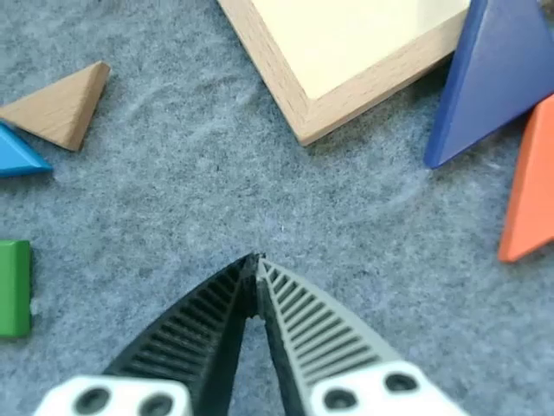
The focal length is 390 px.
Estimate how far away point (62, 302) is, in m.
0.146
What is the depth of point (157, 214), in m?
0.142
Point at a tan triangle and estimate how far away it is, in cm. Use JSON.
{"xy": [56, 113], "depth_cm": 14.2}
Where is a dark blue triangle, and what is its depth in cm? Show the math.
Pixel: (500, 74)
Endpoints: (449, 73), (540, 100)
Size in the image = √((540 − 449)² + (100 − 73)²) = 95 px
True size ≈ 2.7 cm
Depth = focal length × true size ÷ size in the image = 390 × 2.7 ÷ 95 = 11.1 cm
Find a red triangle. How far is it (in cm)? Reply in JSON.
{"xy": [530, 218], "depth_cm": 11.1}
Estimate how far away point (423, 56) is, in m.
0.121
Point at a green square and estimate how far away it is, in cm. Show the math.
Pixel: (14, 251)
Endpoints: (15, 241), (15, 336)
Size in the image = 336 − 241 = 95 px
True size ≈ 3.4 cm
Depth = focal length × true size ÷ size in the image = 390 × 3.4 ÷ 95 = 14.0 cm
